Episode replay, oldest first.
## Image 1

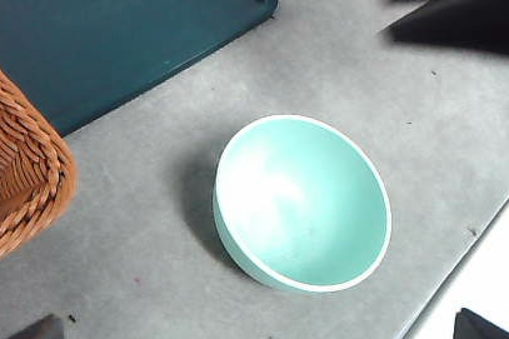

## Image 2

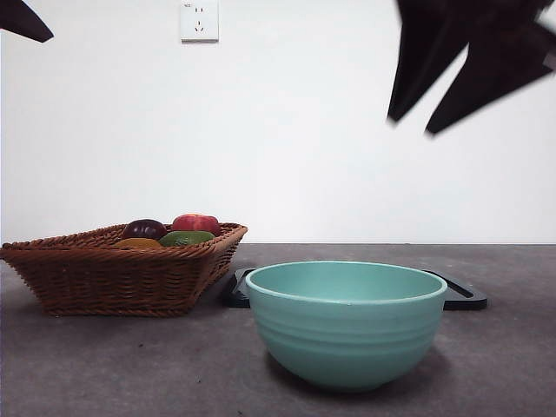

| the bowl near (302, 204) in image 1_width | 0.119m |
